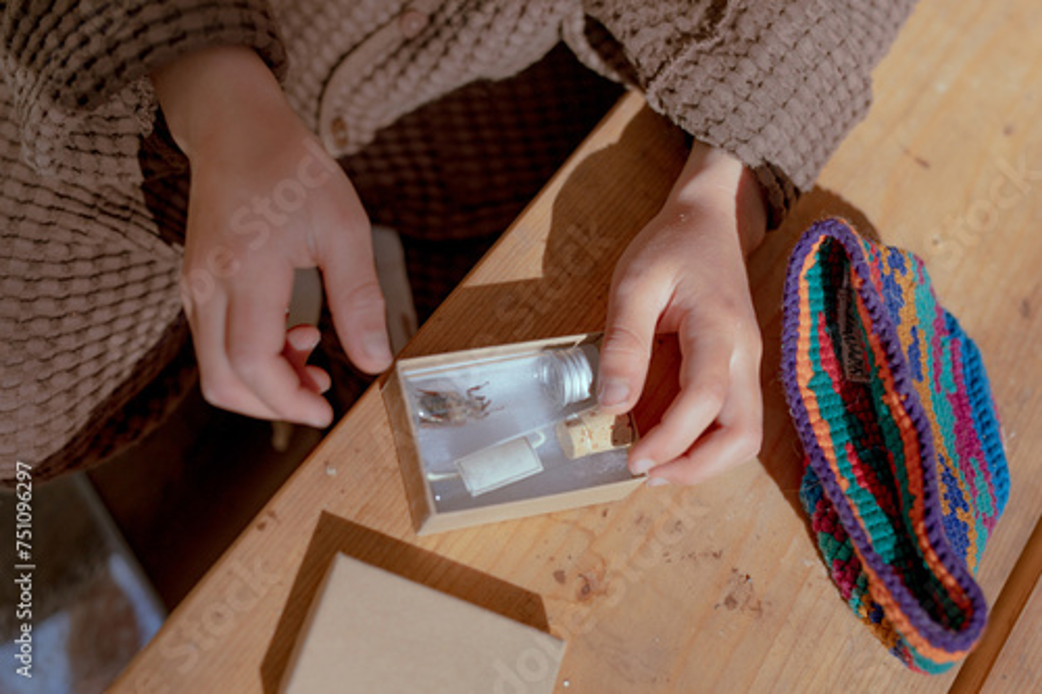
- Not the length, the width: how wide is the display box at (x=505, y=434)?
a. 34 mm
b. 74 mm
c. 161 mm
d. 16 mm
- b.
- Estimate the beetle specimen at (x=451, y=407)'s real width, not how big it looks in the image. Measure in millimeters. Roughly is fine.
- 16 mm
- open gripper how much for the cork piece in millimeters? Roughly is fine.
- 17 mm
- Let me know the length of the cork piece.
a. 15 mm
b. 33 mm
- b.
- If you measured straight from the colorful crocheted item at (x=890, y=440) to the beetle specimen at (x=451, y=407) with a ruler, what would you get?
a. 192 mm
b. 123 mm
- a.
